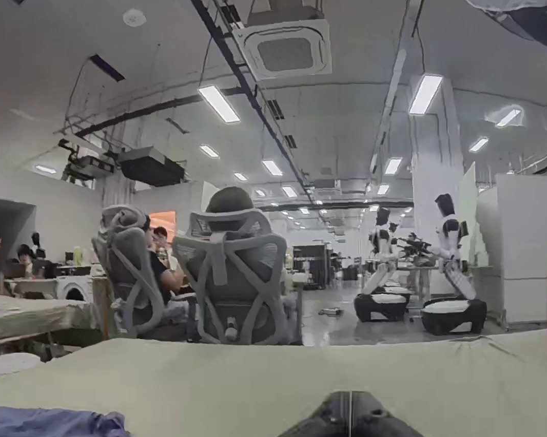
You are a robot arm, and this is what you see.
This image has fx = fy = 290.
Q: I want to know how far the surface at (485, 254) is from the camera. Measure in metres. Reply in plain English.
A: The depth is 2.9 m.
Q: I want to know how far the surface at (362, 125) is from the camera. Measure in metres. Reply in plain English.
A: The depth is 7.2 m.
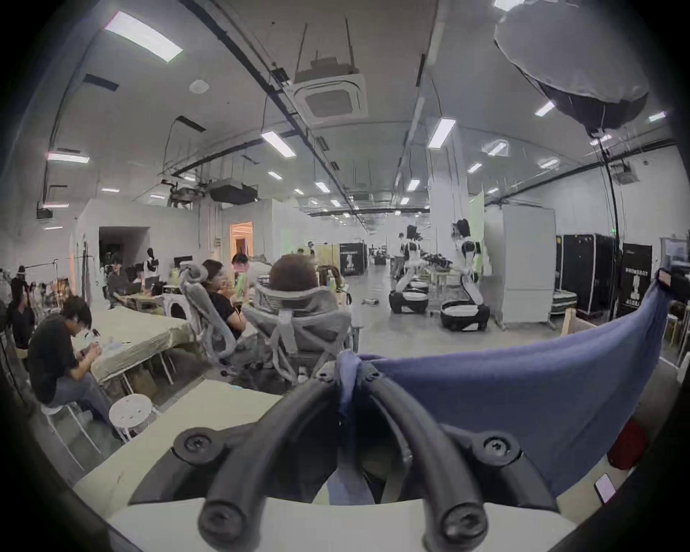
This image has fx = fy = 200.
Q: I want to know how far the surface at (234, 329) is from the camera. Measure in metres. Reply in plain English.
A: The depth is 1.2 m.
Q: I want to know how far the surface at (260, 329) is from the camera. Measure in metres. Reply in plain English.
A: The depth is 0.9 m.
